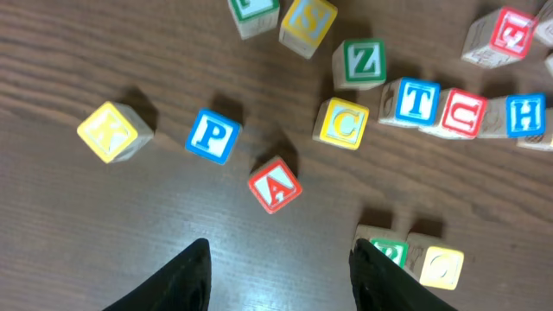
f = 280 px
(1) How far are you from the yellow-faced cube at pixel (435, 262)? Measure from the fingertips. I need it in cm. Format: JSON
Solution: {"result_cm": 17.2}
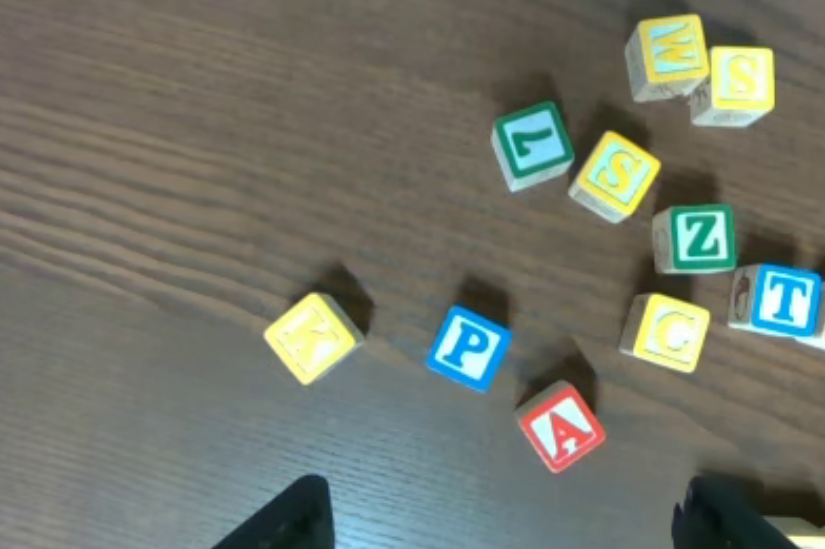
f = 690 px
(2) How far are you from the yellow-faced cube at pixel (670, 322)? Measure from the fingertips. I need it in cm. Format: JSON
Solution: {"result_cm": 23.0}
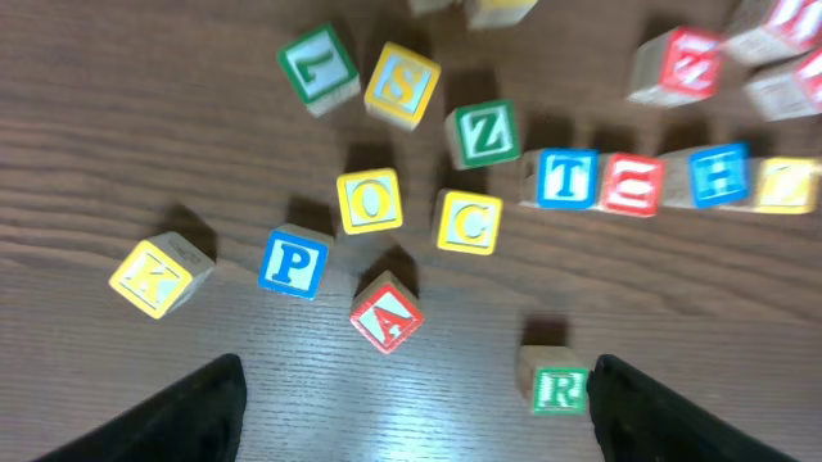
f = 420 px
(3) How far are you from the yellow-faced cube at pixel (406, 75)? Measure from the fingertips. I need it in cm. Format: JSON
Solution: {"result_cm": 15.5}
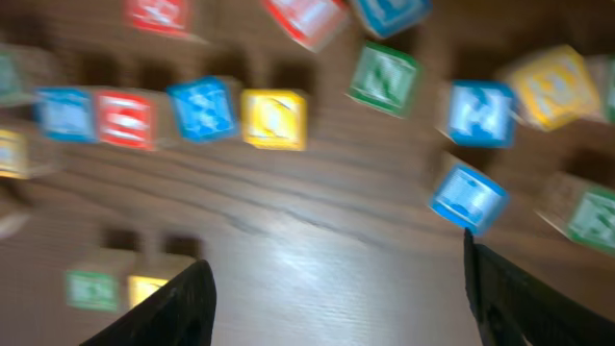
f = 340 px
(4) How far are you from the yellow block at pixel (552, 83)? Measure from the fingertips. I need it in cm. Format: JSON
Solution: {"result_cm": 15.1}
